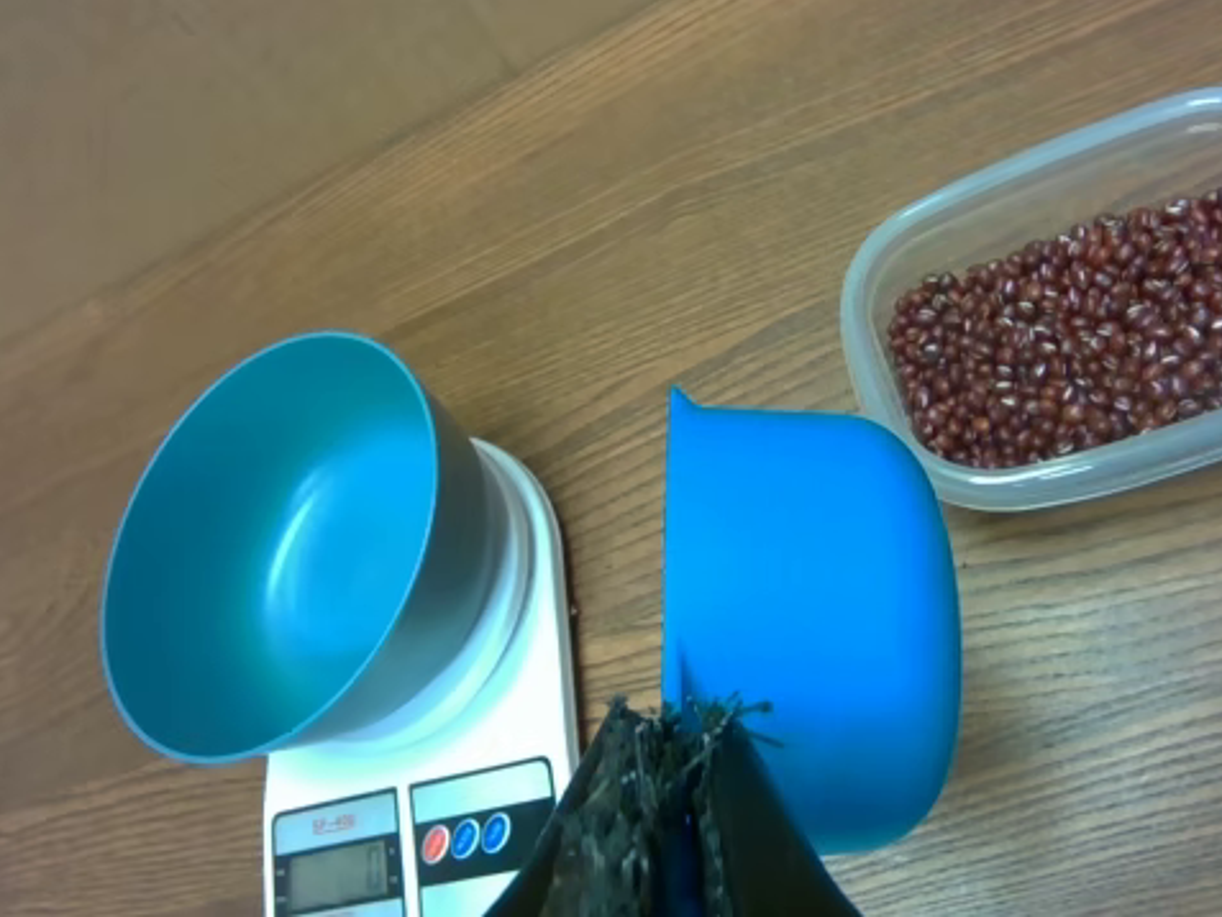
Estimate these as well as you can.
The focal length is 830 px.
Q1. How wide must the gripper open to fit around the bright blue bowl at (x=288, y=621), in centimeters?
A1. Around 16.5 cm across.

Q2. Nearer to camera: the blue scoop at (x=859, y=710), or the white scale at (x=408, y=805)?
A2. It's the blue scoop.

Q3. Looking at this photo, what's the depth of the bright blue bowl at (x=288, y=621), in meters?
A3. Looks like 0.374 m.

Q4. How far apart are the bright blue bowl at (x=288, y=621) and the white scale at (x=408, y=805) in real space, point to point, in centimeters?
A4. I get 10.3 cm.

